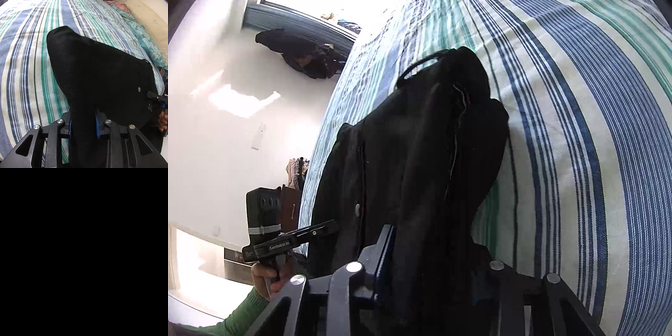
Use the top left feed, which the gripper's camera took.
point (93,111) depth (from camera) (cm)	10.1
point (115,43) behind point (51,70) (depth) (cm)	16.5
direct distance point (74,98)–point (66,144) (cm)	9.3
